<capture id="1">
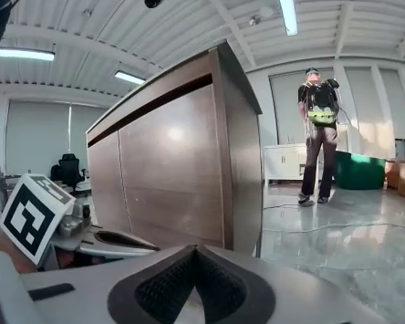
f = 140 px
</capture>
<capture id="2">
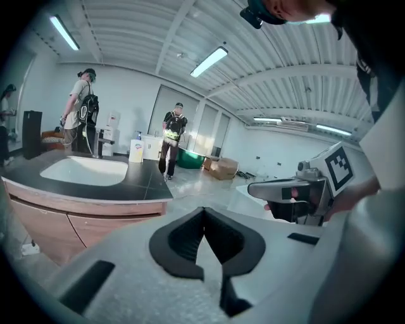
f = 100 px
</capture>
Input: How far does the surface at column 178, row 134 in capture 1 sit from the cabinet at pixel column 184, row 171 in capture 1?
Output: 7.6 centimeters
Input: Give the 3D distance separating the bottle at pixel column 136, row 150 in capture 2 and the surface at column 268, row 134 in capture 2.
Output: 536.0 centimeters
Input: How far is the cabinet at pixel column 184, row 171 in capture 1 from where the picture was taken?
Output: 27.3 centimeters
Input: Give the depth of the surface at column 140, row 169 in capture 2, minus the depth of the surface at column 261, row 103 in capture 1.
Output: -255.2 centimeters
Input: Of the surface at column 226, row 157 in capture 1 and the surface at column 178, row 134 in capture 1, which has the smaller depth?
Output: the surface at column 226, row 157 in capture 1
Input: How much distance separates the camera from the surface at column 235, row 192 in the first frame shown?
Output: 23.5 centimeters
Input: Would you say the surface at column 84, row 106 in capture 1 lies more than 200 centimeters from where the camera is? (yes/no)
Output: yes
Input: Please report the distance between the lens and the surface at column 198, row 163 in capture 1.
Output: 25.3 centimeters
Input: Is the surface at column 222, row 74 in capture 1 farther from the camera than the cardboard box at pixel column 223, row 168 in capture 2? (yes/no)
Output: no
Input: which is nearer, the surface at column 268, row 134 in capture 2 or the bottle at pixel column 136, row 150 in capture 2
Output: the bottle at pixel column 136, row 150 in capture 2
